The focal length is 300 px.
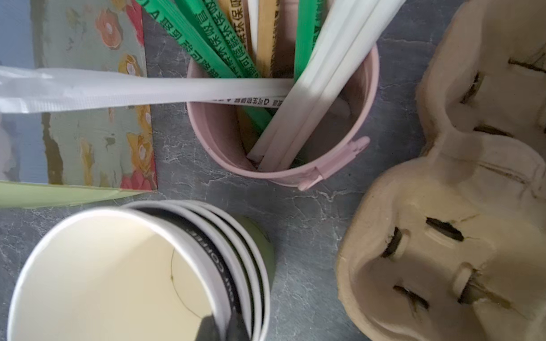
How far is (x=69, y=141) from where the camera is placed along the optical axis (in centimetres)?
18.0

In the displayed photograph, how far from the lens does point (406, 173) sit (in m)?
0.19

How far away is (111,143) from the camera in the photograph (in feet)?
0.73

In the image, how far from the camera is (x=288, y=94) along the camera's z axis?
184 millimetres

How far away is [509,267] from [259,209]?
0.16 meters

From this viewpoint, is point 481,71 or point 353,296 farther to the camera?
point 481,71

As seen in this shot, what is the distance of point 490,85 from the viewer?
226 mm

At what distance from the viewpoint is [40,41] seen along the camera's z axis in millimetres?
164

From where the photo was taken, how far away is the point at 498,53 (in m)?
0.22

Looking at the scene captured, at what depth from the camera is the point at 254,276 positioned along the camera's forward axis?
0.13 m

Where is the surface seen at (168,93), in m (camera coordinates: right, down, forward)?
(-0.050, -0.034, 0.136)

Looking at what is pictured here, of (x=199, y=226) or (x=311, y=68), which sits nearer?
(x=199, y=226)

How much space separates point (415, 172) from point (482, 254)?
0.07 metres

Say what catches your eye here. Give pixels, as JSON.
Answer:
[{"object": "top paper cup", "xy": [101, 312]}]

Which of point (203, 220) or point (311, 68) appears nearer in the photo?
point (203, 220)

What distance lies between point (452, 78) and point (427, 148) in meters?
0.04

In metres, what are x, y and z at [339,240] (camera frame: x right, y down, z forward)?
(0.050, 0.051, 0.250)

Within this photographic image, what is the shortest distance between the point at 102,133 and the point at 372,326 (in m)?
0.21
